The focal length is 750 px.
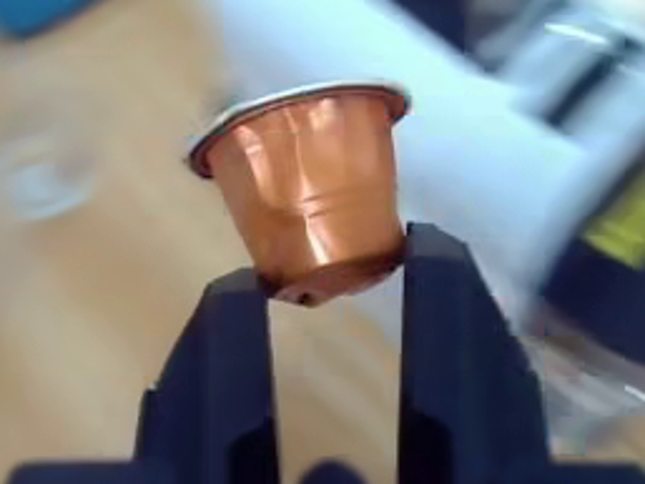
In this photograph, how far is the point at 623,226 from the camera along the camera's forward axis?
28.5 cm

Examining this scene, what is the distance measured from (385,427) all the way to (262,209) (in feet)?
1.08

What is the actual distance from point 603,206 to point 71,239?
1.120 ft

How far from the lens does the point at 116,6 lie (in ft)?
1.93

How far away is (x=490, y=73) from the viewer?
26.2 centimetres

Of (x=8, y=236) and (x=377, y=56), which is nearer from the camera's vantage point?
(x=377, y=56)

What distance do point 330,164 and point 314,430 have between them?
333 millimetres

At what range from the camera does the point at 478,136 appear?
0.27m

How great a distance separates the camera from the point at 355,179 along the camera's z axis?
0.11 meters

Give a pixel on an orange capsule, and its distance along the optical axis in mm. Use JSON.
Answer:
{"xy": [304, 181], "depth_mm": 111}

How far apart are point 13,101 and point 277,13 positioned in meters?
0.32

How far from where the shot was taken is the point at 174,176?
510mm

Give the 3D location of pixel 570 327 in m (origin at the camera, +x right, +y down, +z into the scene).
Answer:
(0.091, 0.031, 0.270)

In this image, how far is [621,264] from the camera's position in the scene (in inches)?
10.95

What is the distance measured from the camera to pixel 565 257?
0.921ft

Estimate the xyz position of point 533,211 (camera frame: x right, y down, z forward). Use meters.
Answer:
(0.072, -0.010, 0.256)

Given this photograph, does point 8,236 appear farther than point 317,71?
Yes
